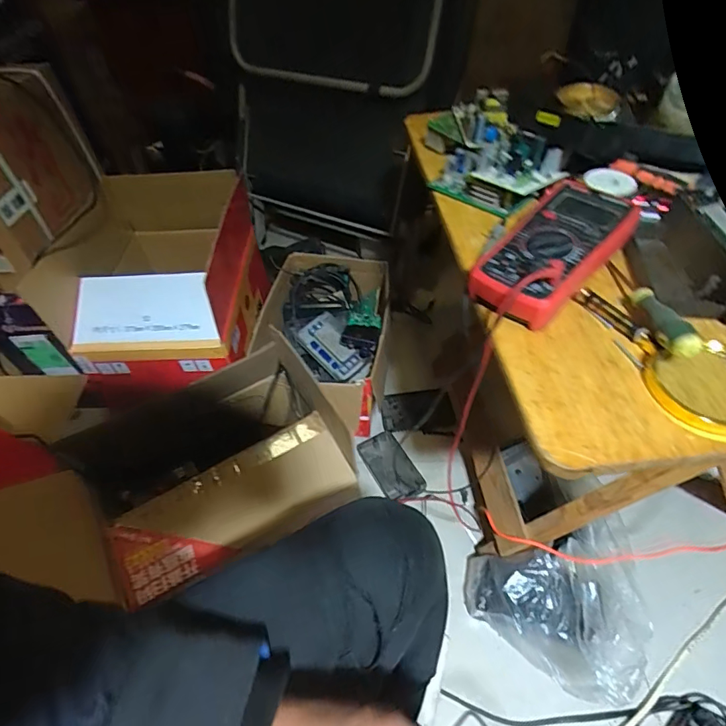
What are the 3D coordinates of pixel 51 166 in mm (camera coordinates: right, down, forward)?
(-555, -351, 804)

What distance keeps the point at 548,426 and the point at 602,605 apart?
0.476 metres

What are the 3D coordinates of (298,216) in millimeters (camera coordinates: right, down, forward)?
(-178, -405, 1243)

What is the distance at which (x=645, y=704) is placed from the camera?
660 mm

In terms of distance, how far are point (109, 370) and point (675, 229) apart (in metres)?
0.888

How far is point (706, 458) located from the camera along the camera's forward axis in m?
0.335

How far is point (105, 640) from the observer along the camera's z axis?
277mm

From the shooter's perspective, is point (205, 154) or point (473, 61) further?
point (205, 154)

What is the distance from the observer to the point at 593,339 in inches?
16.16

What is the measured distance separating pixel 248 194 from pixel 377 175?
1.143ft

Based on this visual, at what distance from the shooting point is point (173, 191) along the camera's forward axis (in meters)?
0.934

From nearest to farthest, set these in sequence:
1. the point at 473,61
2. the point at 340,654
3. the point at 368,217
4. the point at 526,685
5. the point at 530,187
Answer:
the point at 340,654
the point at 530,187
the point at 526,685
the point at 473,61
the point at 368,217

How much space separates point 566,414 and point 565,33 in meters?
1.113

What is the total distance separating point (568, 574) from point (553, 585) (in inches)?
1.52

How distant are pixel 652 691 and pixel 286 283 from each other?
990 mm

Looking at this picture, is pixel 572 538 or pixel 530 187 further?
pixel 572 538

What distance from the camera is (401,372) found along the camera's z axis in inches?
44.02

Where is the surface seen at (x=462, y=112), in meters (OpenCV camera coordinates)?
(0.139, -0.348, 0.626)

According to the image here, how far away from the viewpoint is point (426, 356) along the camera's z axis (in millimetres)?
1124

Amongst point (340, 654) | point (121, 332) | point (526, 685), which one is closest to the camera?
point (340, 654)

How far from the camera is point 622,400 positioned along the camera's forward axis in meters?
0.365

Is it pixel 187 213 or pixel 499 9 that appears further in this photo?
pixel 187 213

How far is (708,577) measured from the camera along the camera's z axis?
0.767 metres
